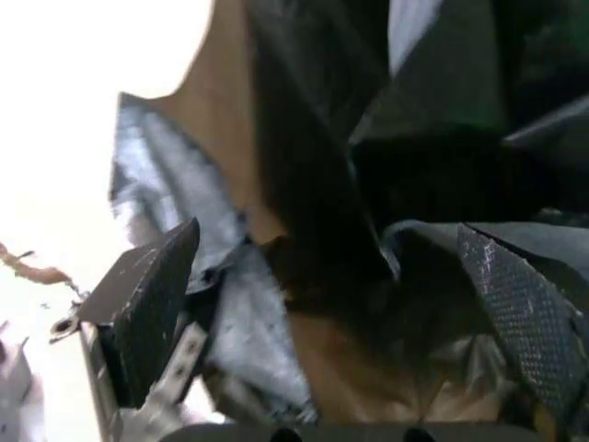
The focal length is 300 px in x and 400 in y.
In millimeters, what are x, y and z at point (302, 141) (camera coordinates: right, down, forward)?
(8, -42, 208)

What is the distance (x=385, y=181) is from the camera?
20.3 centimetres

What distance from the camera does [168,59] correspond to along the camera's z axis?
250 millimetres

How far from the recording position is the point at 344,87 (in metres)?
0.190

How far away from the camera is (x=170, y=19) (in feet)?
0.760

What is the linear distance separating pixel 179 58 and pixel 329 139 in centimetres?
13.9

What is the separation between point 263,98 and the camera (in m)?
0.197

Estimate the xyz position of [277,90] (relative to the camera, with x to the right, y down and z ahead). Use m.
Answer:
(-0.009, -0.064, 0.193)

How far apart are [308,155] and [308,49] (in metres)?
0.052

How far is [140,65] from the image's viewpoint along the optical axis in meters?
0.258

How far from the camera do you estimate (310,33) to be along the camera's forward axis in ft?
0.594

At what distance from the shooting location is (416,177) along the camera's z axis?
19.5 cm

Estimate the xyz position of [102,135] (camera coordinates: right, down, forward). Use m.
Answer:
(-0.195, -0.068, 0.308)

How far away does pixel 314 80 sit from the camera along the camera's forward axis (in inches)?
7.47
